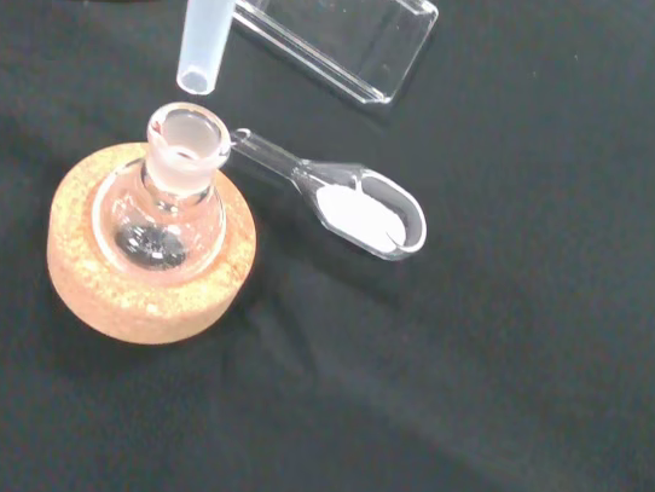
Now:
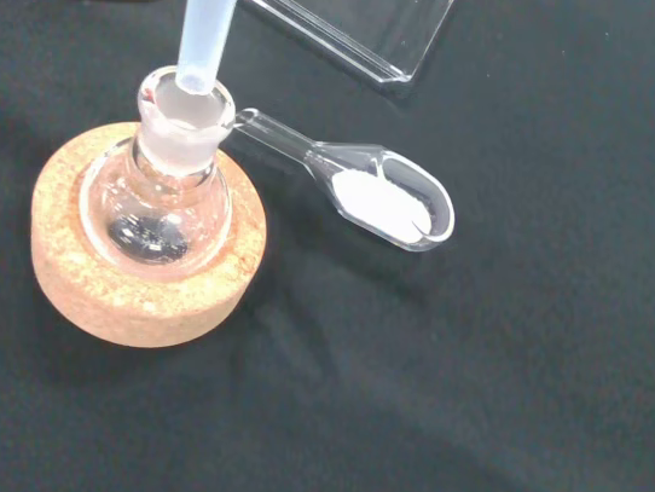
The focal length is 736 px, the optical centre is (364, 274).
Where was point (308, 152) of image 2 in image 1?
[295, 169]
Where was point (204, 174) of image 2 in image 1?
[203, 194]
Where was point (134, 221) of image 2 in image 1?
[139, 233]
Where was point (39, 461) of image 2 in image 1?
[53, 442]
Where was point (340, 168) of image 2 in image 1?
[323, 184]
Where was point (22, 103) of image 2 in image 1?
[37, 121]
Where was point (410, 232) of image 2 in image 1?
[385, 243]
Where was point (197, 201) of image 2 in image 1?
[196, 216]
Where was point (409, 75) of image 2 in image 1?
[389, 97]
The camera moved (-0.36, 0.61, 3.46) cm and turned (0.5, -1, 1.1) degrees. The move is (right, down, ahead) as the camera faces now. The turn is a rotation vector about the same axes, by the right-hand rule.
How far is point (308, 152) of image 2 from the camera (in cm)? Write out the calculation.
Same point in image 1: (295, 169)
Lens distortion: small
With the camera's turn undone = (295, 169) rotated by (-0.5, 1, -1.1) degrees = (306, 177)
Shift in y = 177 - 152 = 25 px
Pixels from centre = 177 - 274 = -97 px
Depth = (focal length · move down - pixels from centre · move ahead) / shift = (736 · 0.61 - (-97) · 3.46) / 25 = (448.96 - (-335.62)) / 25 = 784.58 / 25 = 31.4 cm
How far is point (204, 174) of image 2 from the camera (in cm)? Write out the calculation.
Same point in image 1: (203, 194)
Lens distortion: small
With the camera's turn undone = (203, 194) rotated by (-0.5, 1, -1.1) degrees = (215, 204)
Shift in y = 204 - 174 = 30 px
Pixels from centre = 204 - 274 = -70 px
Depth = (focal length · move down - pixels from centre · move ahead) / shift = (736 · 0.61 - (-70) · 3.46) / 30 = (448.96 - (-242.2)) / 30 = 691.16 / 30 = 23.0 cm
